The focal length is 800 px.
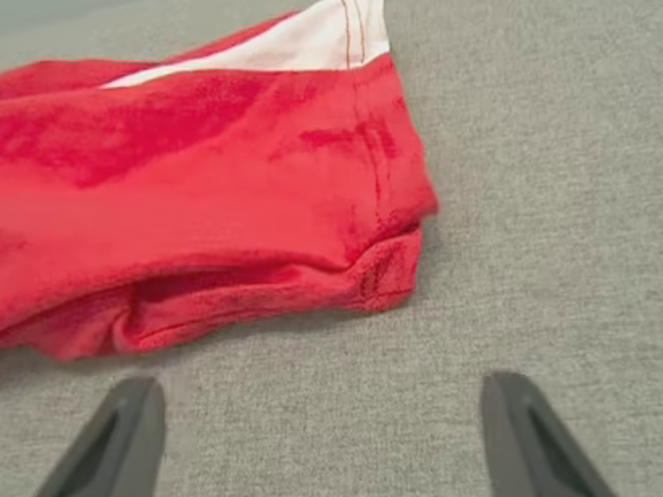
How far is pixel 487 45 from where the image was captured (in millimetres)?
329

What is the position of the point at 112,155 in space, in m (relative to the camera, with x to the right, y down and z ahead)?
(-0.080, -0.034, 0.294)

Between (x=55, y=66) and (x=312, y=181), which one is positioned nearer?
(x=312, y=181)

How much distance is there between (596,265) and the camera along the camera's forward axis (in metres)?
0.229

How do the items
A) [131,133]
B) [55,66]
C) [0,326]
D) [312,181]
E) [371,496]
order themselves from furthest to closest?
[55,66]
[131,133]
[312,181]
[0,326]
[371,496]

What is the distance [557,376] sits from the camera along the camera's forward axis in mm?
205

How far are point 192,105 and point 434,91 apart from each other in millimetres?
91

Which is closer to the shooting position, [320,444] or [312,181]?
[320,444]

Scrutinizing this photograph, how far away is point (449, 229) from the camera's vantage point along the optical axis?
25.0 cm

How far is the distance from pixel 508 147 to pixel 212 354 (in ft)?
0.398

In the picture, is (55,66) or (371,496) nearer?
(371,496)

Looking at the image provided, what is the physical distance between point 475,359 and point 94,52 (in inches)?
11.45

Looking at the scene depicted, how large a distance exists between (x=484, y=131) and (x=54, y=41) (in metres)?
0.273

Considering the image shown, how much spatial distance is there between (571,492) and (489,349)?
0.132 meters

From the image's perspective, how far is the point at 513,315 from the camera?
22.2 cm

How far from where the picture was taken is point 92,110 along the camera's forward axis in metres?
0.296

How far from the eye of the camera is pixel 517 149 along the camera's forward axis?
27.3 centimetres

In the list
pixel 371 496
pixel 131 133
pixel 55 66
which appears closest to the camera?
pixel 371 496

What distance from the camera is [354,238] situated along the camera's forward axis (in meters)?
0.236

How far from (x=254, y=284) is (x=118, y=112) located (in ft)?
0.350

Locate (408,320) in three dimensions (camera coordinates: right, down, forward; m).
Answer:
(0.022, 0.021, 0.227)

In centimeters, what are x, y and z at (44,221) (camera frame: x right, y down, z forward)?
(-8.6, -0.8, 23.8)

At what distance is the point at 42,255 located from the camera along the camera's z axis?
0.738 ft
